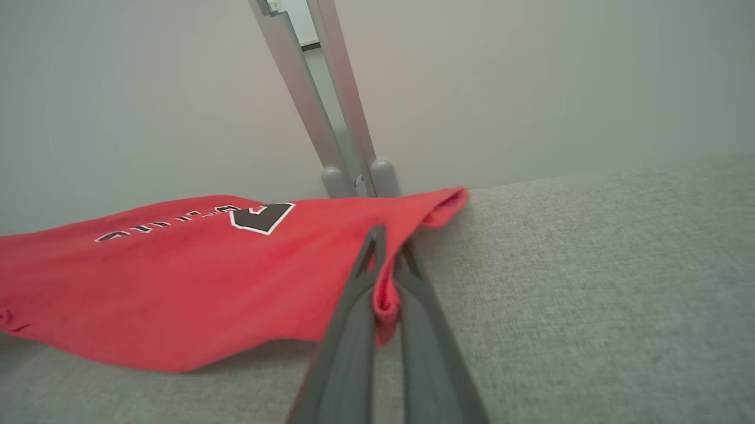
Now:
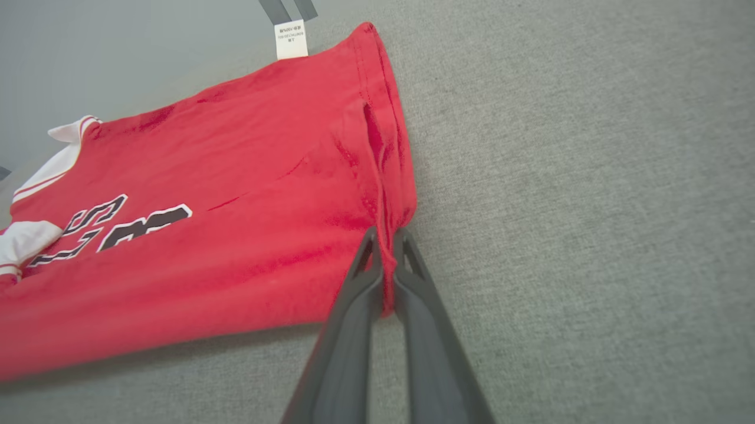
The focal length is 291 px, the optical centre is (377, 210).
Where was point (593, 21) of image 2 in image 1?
out of view
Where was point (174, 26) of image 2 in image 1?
[186, 136]
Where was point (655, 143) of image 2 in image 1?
out of view
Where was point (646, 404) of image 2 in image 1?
out of view
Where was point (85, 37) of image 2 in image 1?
[75, 129]
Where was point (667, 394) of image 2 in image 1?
out of view
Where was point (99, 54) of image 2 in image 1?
[88, 149]
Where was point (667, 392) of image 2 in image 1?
out of view
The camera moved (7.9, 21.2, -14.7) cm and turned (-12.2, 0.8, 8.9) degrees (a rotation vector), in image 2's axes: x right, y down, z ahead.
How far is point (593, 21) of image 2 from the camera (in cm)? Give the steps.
In image 1: out of view, so can't triangulate
Estimated depth: about 17.4 cm
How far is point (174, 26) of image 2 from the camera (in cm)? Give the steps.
In image 1: (186, 136)
Lens distortion: too large to triangulate
Estimated depth: about 57.4 cm
